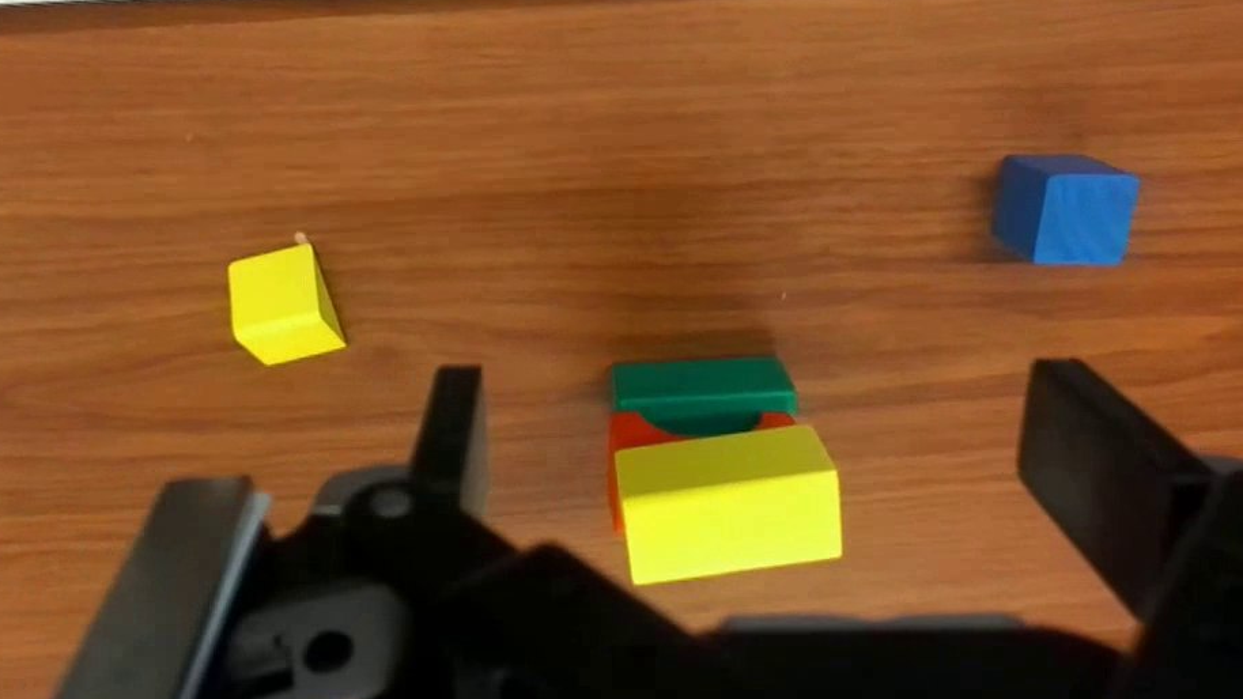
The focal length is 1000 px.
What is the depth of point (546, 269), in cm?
34.4
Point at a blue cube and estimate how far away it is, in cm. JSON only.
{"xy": [1064, 196], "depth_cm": 31.1}
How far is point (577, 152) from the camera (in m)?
0.33
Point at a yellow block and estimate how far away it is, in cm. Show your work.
Position in the image: (726, 495)
Endpoints: (625, 518), (837, 489)
Span in the image = √((837 - 625)² + (518 - 489)²) = 214 px
Physical span ≈ 6.0 cm
Distance = focal length × physical span / span in the image = 1000 × 6.0 / 214 = 28.0 cm
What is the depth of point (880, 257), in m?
0.35
